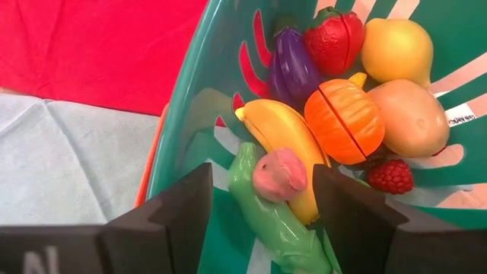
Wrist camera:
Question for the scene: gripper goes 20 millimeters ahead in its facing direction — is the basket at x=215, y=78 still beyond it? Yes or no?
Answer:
Yes.
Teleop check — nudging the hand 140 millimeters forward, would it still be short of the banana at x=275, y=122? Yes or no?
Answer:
No.
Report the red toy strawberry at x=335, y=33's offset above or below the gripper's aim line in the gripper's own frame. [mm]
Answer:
It's 62 millimeters up.
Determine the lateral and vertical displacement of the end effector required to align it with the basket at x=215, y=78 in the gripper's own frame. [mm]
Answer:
Go 25 millimeters left and 38 millimeters up.
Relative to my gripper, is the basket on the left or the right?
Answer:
Hmm, left.
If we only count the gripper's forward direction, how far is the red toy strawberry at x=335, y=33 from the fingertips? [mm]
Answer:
I'd say 91 millimeters.
